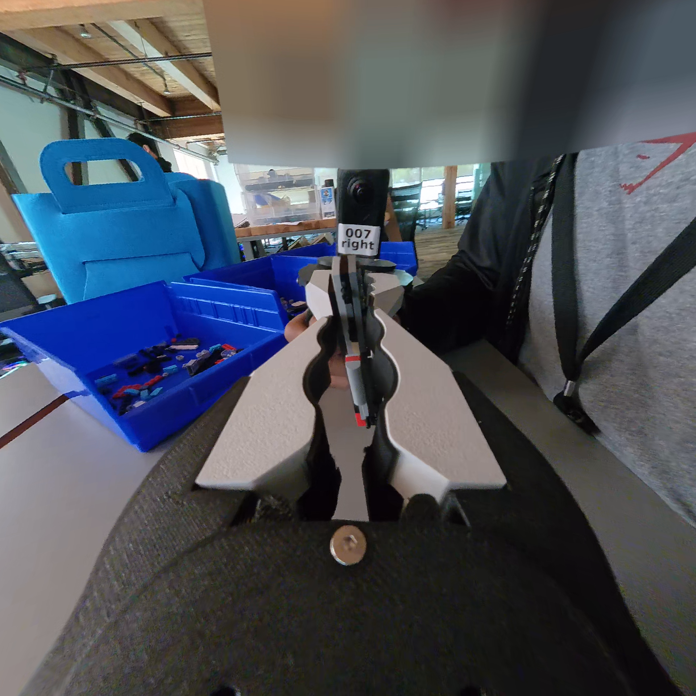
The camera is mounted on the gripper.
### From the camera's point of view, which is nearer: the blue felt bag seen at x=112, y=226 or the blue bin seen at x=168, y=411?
The blue bin

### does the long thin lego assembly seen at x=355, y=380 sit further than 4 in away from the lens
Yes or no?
Yes

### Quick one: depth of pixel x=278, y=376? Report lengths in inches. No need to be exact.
4 in

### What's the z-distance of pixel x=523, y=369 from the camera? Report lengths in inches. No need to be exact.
14 in

